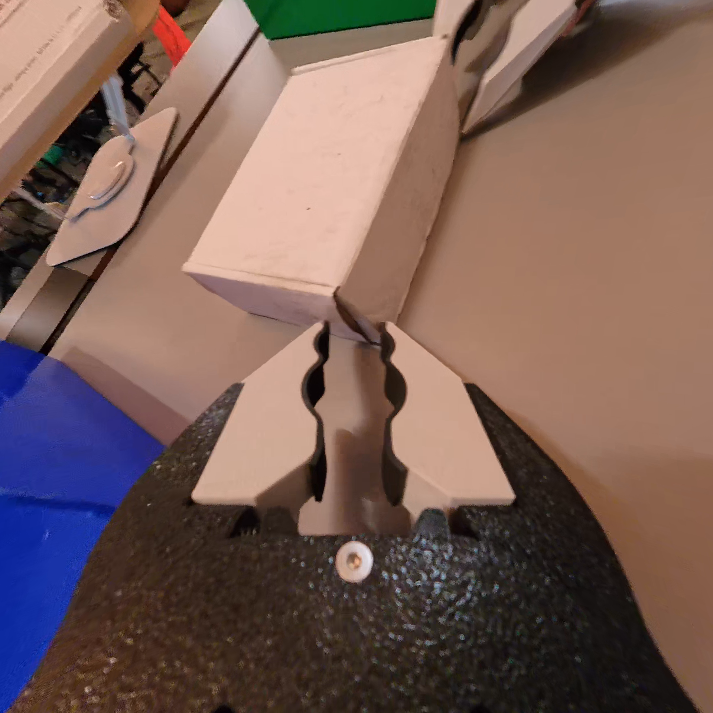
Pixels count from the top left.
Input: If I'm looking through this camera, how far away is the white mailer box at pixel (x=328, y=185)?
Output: 0.147 meters
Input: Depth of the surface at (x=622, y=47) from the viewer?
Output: 0.174 meters
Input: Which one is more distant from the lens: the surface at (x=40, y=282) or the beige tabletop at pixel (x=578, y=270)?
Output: the surface at (x=40, y=282)
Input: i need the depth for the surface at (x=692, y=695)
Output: 0.088 meters
